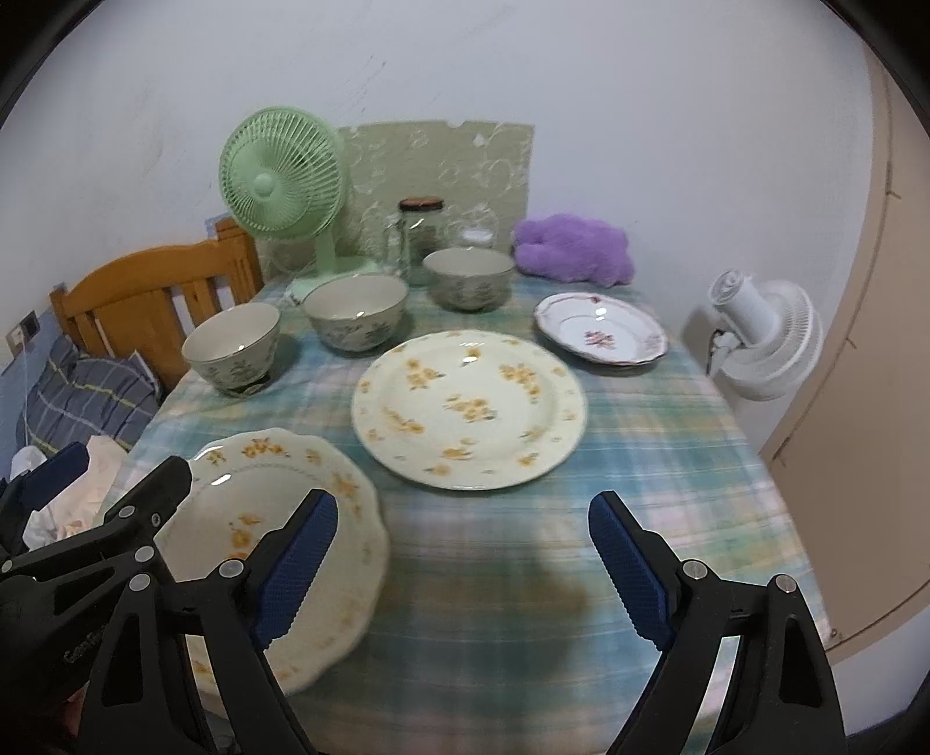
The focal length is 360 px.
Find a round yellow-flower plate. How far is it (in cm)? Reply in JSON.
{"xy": [471, 407], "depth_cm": 34.2}
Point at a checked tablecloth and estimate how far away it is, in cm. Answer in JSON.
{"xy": [640, 442], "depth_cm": 31.5}
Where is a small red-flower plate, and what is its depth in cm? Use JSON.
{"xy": [602, 334], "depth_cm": 45.2}
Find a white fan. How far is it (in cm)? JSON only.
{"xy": [762, 343], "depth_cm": 53.5}
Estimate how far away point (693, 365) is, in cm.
42.0
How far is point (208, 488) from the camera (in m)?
0.242
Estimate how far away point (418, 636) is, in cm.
18.9
